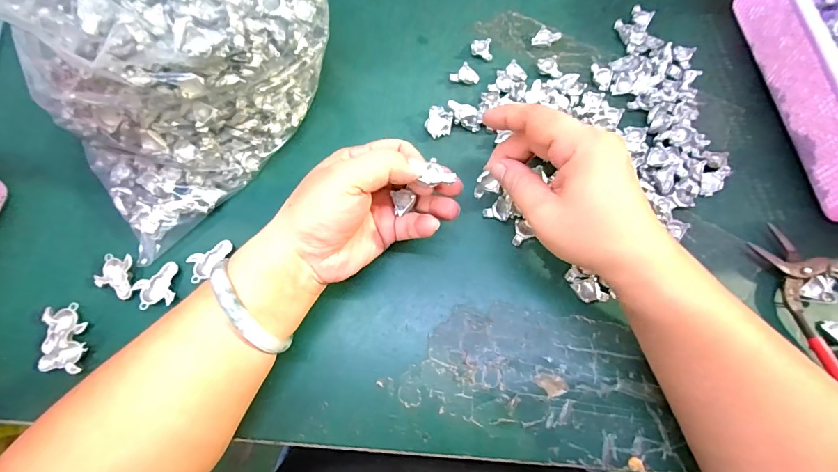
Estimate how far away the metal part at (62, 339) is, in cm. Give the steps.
Endpoints: (71, 302), (71, 374)
Real span ≈ 5.0 cm
Apparent span = 374 − 302 = 72 px
Focal length ≈ 390 px
Depth = focal length × real span / apparent span = 390 × 5.0 / 72 = 27.1 cm
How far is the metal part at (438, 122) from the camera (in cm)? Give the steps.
Endpoints: (436, 105), (436, 139)
Real span ≈ 2.7 cm
Apparent span = 139 − 105 = 34 px
Depth = focal length × real span / apparent span = 390 × 2.7 / 34 = 31.0 cm
